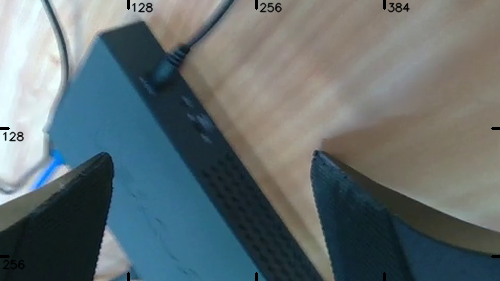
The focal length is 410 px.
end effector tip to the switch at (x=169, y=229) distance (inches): 2
